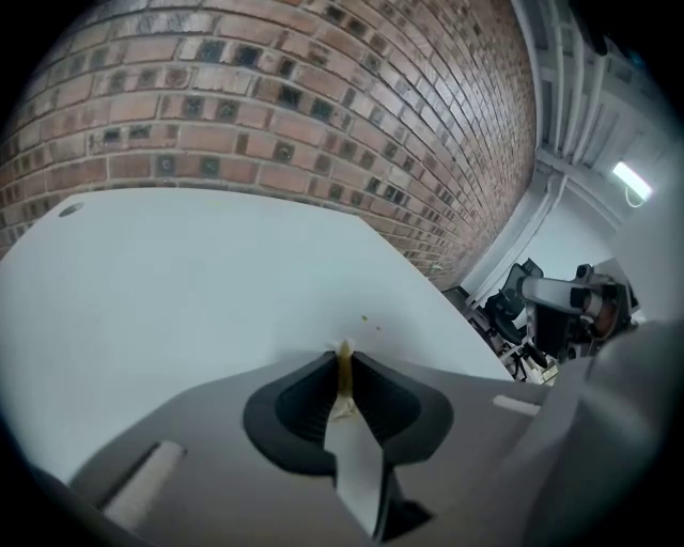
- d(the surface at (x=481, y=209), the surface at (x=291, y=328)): 1580 mm.
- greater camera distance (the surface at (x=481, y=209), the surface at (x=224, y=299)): The surface at (x=481, y=209).
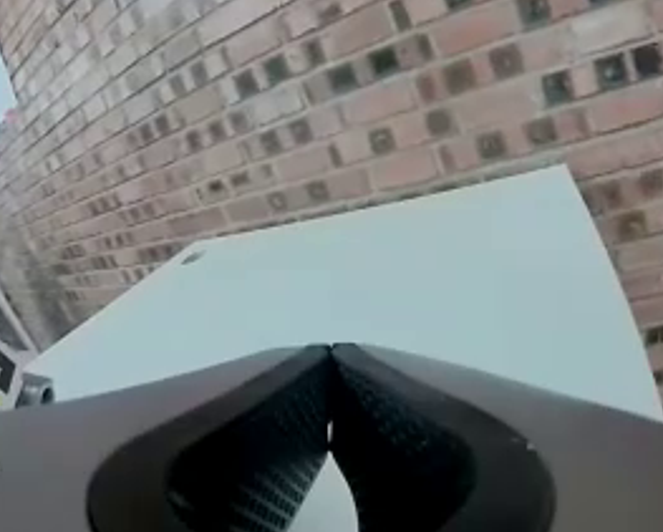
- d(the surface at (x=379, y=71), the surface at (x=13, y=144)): 1409 mm.
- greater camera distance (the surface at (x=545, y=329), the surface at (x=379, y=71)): The surface at (x=379, y=71).
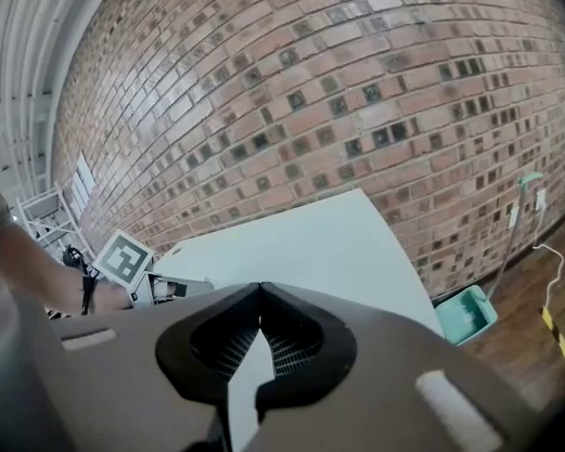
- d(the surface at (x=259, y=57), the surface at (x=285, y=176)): 356 mm.
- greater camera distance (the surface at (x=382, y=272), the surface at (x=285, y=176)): The surface at (x=285, y=176).
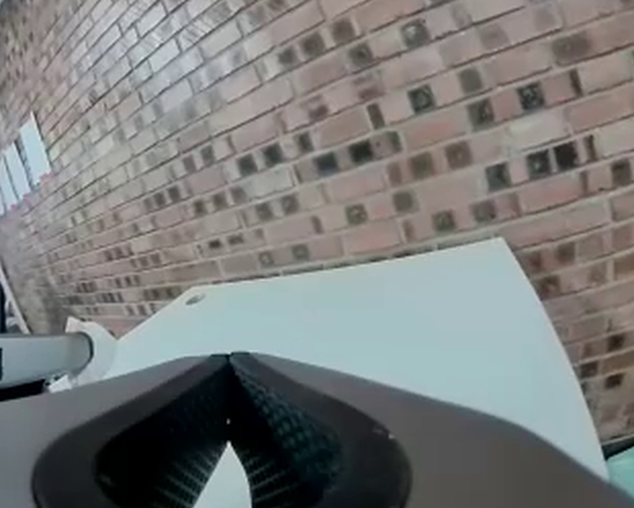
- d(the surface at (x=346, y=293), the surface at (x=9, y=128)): 1817 mm.
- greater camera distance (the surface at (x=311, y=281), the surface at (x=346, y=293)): The surface at (x=311, y=281).
